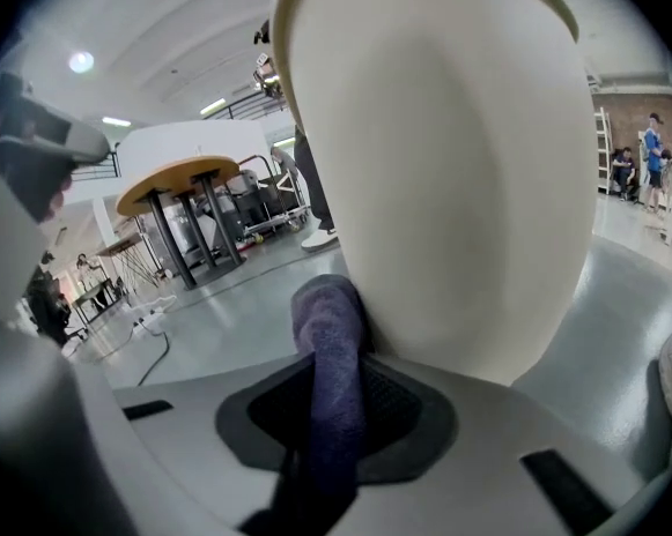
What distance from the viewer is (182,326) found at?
1.901 feet

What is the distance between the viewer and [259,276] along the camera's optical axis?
2.867 ft

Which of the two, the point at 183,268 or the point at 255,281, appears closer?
the point at 255,281

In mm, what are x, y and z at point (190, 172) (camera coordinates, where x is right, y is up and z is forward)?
(-924, 605, 831)

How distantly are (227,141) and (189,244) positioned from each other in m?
2.270

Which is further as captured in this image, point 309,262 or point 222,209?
point 222,209

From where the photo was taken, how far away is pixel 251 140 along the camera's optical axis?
2.620 meters

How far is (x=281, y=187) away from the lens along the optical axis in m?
2.294

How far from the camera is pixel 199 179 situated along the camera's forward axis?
3.317 ft

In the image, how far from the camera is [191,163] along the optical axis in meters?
0.731

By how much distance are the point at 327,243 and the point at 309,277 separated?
373 mm

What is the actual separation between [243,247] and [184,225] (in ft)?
2.798

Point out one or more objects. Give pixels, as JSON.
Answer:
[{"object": "cloth", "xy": [327, 348]}]

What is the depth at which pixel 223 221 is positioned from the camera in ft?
3.830

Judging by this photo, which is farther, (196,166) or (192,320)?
(196,166)

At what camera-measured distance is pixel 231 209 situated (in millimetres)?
1680

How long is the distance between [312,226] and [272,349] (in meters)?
1.561

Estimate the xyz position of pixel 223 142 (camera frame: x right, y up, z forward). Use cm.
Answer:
(-213.1, 238.7, 254.8)
